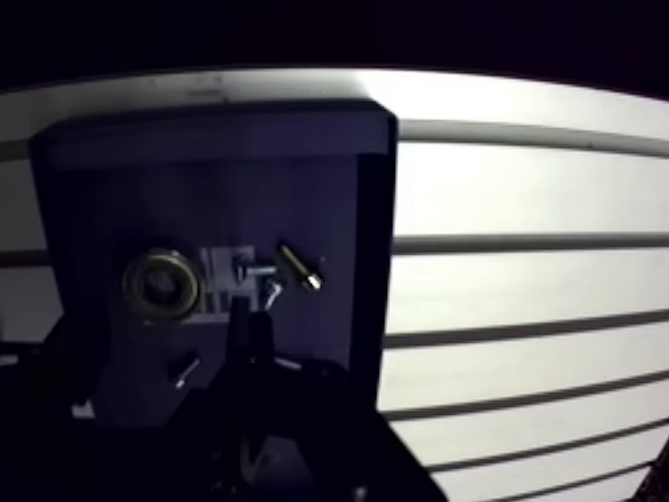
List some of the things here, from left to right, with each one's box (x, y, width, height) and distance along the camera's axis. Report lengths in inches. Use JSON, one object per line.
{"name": "brass metal ring", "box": [123, 248, 80, 74], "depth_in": 8.3}
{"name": "metal bolt", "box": [235, 259, 43, 25], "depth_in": 8.2}
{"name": "metal bolt", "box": [278, 244, 45, 47], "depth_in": 8.0}

